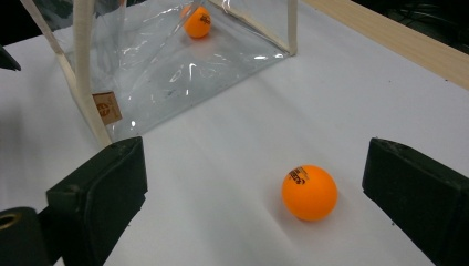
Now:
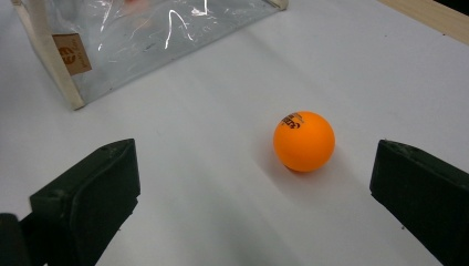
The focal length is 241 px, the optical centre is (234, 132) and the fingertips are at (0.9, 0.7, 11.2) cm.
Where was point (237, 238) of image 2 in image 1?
out of view
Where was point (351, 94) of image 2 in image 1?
[355, 141]
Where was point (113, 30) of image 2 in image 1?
[141, 82]
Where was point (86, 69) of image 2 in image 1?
[118, 119]
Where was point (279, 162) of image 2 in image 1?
[288, 213]
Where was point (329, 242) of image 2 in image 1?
out of view
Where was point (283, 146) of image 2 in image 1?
[291, 200]
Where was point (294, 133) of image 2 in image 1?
[300, 188]
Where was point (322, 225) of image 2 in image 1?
out of view
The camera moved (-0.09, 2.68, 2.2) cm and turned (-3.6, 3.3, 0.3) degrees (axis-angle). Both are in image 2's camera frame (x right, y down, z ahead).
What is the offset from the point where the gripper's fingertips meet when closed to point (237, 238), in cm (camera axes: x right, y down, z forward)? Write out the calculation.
In image 1: out of view, so can't triangulate
Depth ≈ 14.8 cm
Right of the camera = (x - centre x) · depth / focal length = (237 - 234) · 14.8 / 241 = 0.2 cm
Down from the camera = (y - centre y) · depth / focal length = (238 - 132) · 14.8 / 241 = 6.5 cm
From the fingertips = (right, down, depth) - fingertips = (0.2, 6.5, 14.8) - (0.9, 0.7, 11.2) = (-0.7, 5.8, 3.6) cm
Would closing now pinch that exact spot? no
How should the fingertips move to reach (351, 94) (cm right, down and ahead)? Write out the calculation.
In image 1: (355, 141)
Lens distortion: small
Without the rotation = (355, 141) rotated by (3.6, -3.3, -0.3) degrees = (338, 125)
Shift in y = 125 - 94 = 31 px
Pixels from centre = 125 - 132 = -7 px
Depth = (focal length · move down - pixels from centre · move ahead) / shift = (241 · 2.68 - (-7) · 2.2) / 31 = (645.88 - (-15.4)) / 31 = 661.28 / 31 = 21.3 cm
Right of the camera = (x - centre x) · depth / focal length = (351 - 234) · 21.3 / 241 = 10.3 cm
Down from the camera = (y - centre y) · depth / focal length = (94 - 132) · 21.3 / 241 = -3.4 cm
From the fingertips = (right, down, depth) - fingertips = (10.3, -3.4, 21.3) - (0.9, 0.7, 11.2) = (9.4, -4.1, 10.1) cm
Would closing now pinch that exact spot? no
